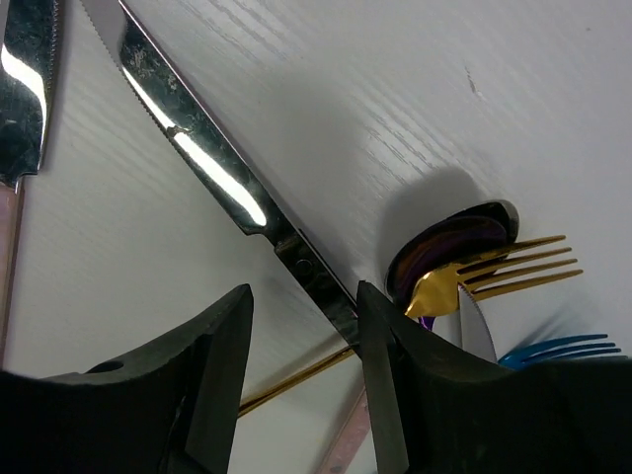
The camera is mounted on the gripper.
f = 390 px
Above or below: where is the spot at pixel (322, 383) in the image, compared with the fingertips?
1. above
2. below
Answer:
2.
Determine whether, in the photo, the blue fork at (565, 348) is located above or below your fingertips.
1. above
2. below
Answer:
2.
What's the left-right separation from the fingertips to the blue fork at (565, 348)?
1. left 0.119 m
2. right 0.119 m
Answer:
2.
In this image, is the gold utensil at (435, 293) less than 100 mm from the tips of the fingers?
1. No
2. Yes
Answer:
2.
